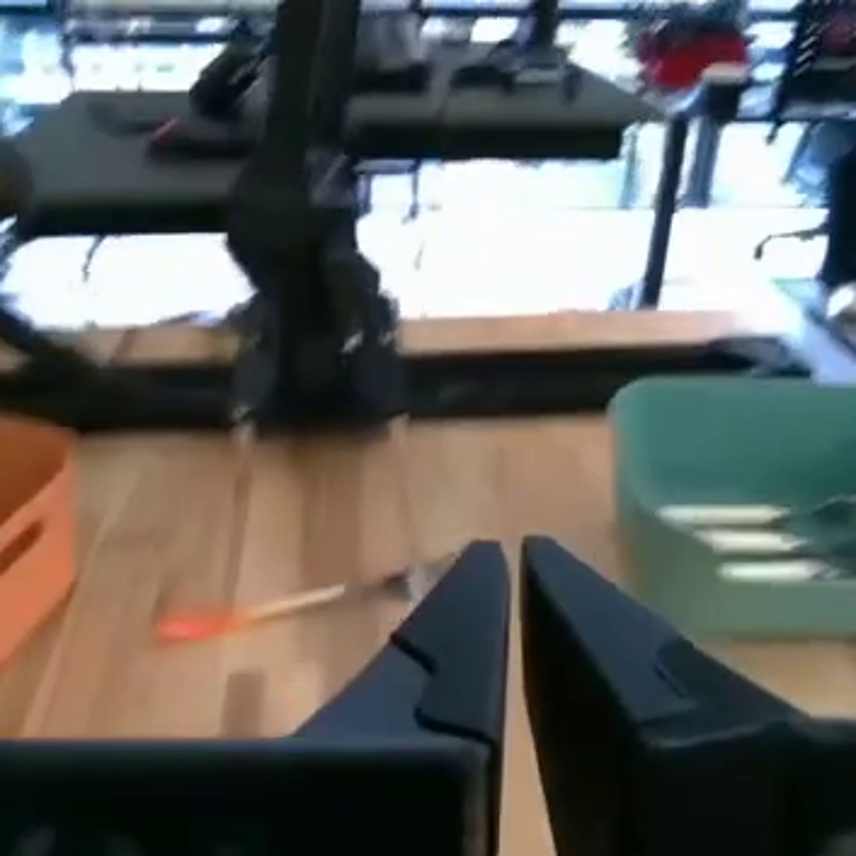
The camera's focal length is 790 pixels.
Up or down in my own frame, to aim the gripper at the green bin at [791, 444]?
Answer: Down
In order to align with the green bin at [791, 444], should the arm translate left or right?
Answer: Right
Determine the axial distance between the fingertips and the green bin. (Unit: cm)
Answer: About 35.2cm
